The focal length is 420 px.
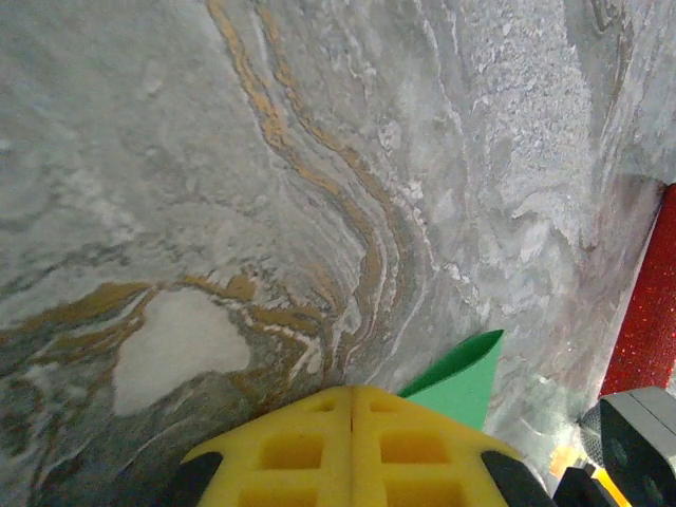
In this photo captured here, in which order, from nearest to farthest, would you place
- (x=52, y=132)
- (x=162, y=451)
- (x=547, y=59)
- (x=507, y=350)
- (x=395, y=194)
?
(x=52, y=132)
(x=162, y=451)
(x=395, y=194)
(x=547, y=59)
(x=507, y=350)

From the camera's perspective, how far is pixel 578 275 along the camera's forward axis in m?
0.212

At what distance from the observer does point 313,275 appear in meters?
0.077

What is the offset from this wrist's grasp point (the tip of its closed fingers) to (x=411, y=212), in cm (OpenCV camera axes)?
(1.4, -4.4, 0.1)

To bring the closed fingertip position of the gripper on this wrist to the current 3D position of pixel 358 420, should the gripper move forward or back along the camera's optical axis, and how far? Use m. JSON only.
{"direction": "back", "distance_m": 0.020}

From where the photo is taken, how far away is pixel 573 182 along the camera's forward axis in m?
0.167

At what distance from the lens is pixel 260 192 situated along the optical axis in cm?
6.4

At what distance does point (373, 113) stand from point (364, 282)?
0.112 ft

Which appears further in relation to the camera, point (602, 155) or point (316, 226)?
point (602, 155)

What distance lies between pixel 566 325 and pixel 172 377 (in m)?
0.218

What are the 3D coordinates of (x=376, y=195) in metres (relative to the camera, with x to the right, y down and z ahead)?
(0.007, -0.012, 0.084)

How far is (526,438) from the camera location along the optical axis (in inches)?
8.99

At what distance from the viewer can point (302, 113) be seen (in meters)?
0.066

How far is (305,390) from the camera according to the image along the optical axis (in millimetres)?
84

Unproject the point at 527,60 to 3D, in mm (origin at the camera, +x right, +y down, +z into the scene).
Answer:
(51, -53, 113)

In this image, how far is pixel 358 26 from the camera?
69 mm

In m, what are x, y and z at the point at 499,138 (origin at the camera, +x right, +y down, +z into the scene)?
(0.043, -0.032, 0.113)

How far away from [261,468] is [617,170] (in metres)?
0.225

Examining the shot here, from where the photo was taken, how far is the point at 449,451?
0.064 m

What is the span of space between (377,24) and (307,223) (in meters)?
0.037

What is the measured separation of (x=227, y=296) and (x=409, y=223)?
0.152 ft

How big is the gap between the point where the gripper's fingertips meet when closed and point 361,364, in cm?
1.0

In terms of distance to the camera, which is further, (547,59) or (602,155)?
(602,155)

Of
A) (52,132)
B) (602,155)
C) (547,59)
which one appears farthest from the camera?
(602,155)

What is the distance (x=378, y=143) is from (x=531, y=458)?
0.250 metres

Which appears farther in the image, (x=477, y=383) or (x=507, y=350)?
(x=507, y=350)

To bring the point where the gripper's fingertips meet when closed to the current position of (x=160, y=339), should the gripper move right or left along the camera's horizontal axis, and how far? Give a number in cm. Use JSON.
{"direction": "left", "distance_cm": 2.8}
